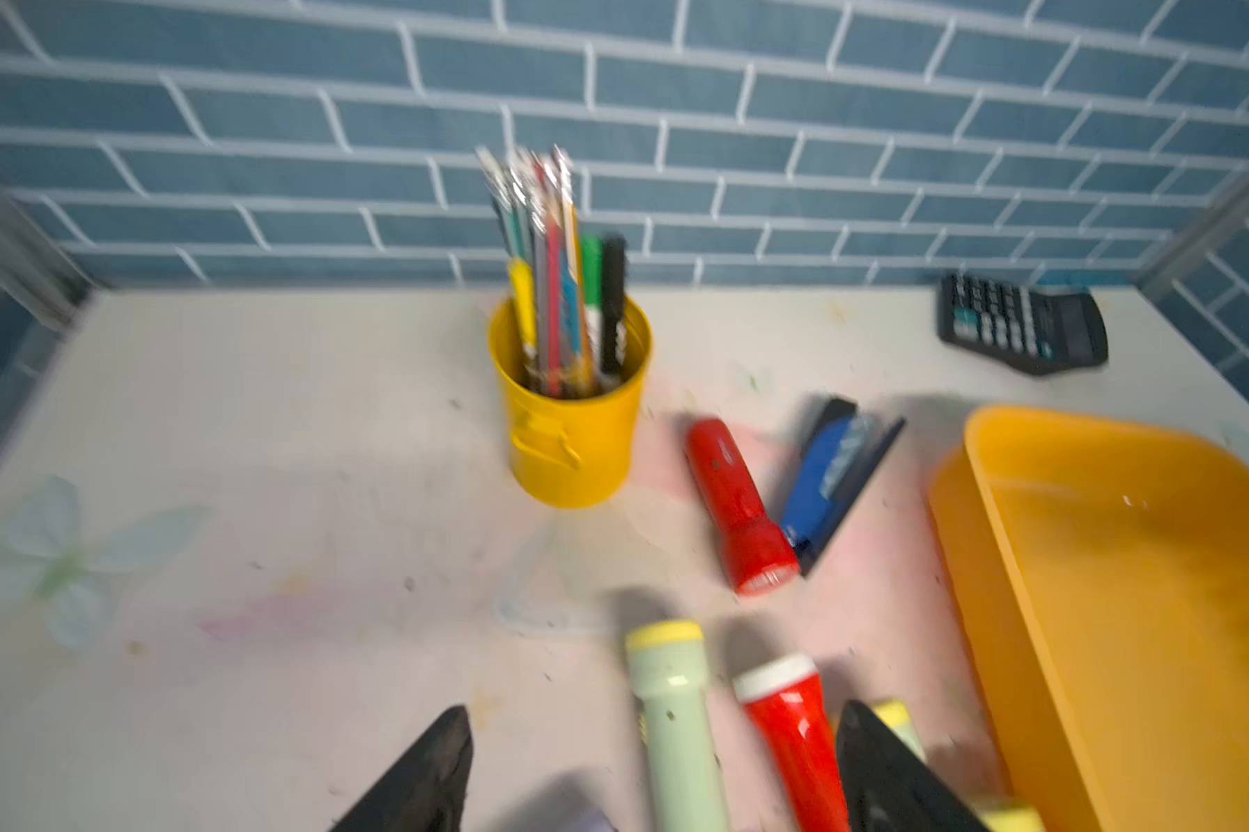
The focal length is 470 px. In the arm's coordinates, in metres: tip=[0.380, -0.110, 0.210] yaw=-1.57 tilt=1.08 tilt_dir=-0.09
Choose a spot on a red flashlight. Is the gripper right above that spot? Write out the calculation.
Red flashlight: pixel (759, 558)
Where the gripper would land: (592, 759)
Error right in the image ≈ 0.096 m
Error up in the image ≈ 0.100 m
Image right, in the arm's axes = (cos(yaw), sin(yaw)) = (cos(-1.57), sin(-1.57)) = (0.001, -1.000)
Image up, in the arm's axes = (-sin(yaw), cos(yaw)) = (1.000, 0.001)
Move = error right × image right + error up × image up = 0.096 × (0.001, -1.000) + 0.100 × (1.000, 0.001) = (0.100, -0.096) m
Target = tip + move = (0.380, -0.110) + (0.100, -0.096) = (0.480, -0.206) m
Length of the move = √(0.100² + (-0.096)²) = 0.139 m
Lined up (within 0.02 m)? 0.139 ≥ 0.02, so no
